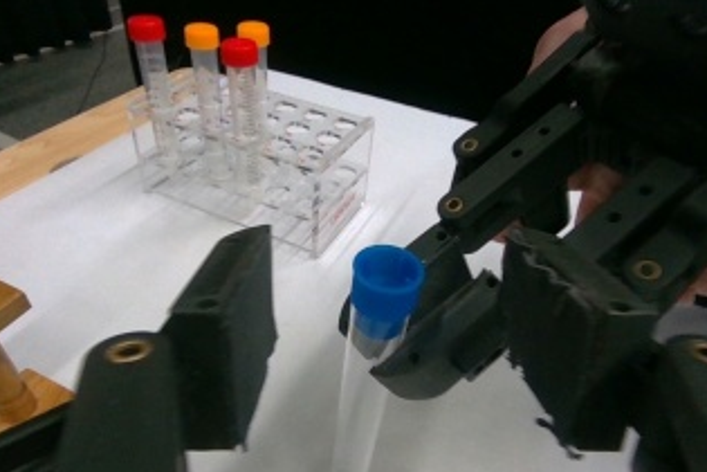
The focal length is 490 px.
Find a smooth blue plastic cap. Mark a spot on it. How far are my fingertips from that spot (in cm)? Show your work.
Where the fingertips would meet: at (384, 280), depth ≈ 11.4 cm
Smooth blue plastic cap: at (387, 266), depth ≈ 12.0 cm
Ahead = object depth − fingertip depth = 12.0 − 11.4 = 0.6 cm
Right of the fingertips ≈ 0.1 cm
Down from the fingertips ≈ -0.3 cm
Straight-line distance = √(ahead² + right² + down²) = √(0.6² + 0.1² + (-0.3)²) = 0.7 cm
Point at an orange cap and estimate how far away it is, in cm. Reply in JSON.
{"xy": [203, 39], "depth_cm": 31.4}
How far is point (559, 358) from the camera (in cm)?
7.8
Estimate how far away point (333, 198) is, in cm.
32.8
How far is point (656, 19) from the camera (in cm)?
12.1
